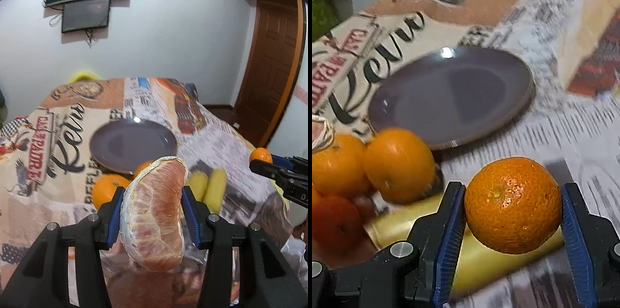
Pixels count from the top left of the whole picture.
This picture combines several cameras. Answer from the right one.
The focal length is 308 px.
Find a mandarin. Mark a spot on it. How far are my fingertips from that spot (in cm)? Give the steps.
Where the fingertips would meet: pixel (512, 203), depth ≈ 12.9 cm
Mandarin: pixel (512, 205), depth ≈ 9.8 cm
Forward = object depth − fingertip depth = 9.8 − 12.9 = -3.1 cm
Right of the fingertips ≈ 0.0 cm
Down from the fingertips ≈ -0.8 cm
Distance = √(forward² + right² + down²) = √((-3.1)² + 0.0² + (-0.8)²) = 3.2 cm
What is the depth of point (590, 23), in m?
0.43
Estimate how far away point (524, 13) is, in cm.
50.1
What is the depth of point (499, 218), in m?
0.10
